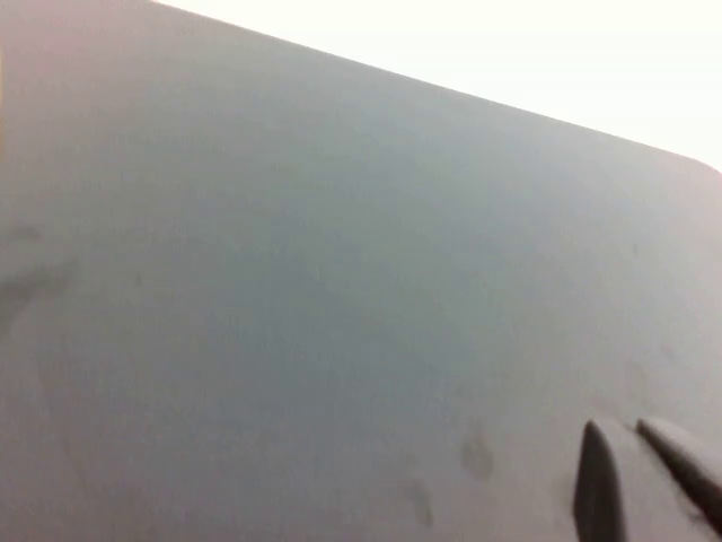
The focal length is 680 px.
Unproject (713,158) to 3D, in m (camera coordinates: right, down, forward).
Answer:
(0.351, -0.118, 0.669)

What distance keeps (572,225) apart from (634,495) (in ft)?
1.367

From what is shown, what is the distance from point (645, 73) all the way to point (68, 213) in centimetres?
50.6

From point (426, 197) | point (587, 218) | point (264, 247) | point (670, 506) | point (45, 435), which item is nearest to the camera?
point (670, 506)

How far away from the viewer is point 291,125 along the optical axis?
1.506ft

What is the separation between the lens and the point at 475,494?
285 mm

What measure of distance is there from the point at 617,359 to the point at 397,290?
0.429ft

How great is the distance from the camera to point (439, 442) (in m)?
0.299

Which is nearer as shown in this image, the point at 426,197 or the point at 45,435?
the point at 45,435

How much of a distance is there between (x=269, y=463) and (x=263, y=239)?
0.135m

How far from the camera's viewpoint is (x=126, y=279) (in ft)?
1.017

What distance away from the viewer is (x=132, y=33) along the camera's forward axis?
48.0 centimetres

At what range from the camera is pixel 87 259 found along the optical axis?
0.312 meters

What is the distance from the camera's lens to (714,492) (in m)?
0.090

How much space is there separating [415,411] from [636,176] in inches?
14.70

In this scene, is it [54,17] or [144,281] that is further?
[54,17]

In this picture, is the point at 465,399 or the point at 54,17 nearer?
the point at 465,399

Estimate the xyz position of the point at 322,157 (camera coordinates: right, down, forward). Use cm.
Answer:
(-2.0, -7.9, 44.3)

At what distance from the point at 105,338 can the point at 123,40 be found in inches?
10.64

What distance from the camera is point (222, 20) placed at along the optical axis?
0.543 metres

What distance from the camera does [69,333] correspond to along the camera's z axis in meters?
0.279

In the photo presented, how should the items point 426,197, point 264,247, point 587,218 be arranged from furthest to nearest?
point 587,218, point 426,197, point 264,247

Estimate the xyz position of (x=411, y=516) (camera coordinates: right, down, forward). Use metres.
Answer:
(0.023, 0.093, 0.268)
